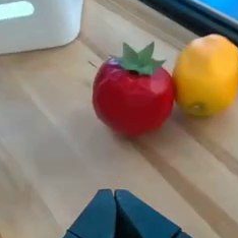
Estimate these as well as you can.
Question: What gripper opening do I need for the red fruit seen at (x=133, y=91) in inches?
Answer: about 2.6 in

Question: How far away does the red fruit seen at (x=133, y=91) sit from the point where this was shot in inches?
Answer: about 9.8 in

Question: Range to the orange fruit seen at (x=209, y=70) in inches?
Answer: about 10.0 in

